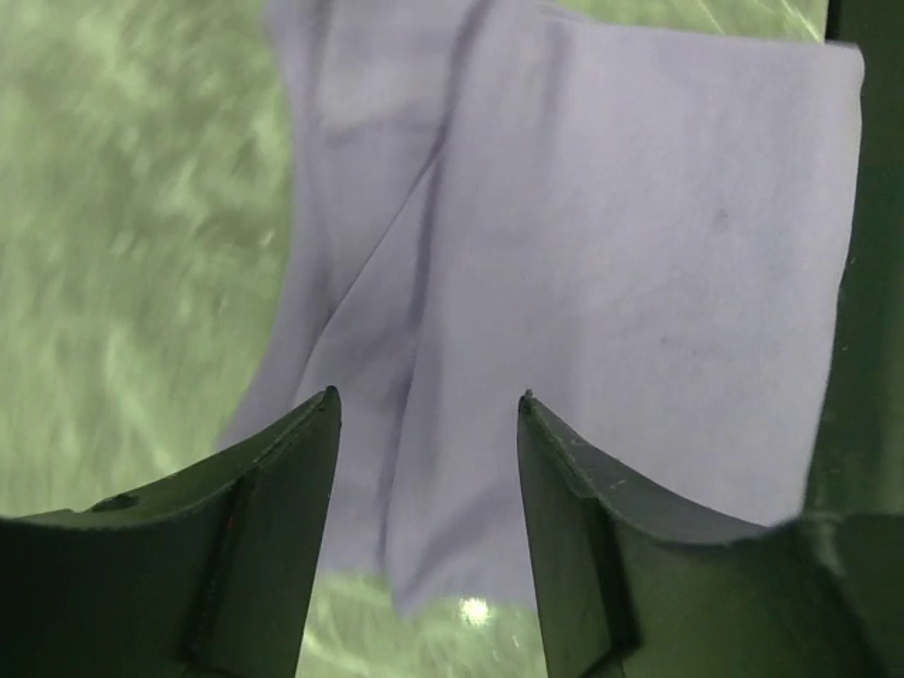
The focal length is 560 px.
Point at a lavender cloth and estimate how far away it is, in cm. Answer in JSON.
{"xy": [591, 215], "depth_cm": 23.4}
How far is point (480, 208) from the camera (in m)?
0.235
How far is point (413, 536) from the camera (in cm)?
24.0
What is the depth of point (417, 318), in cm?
24.1
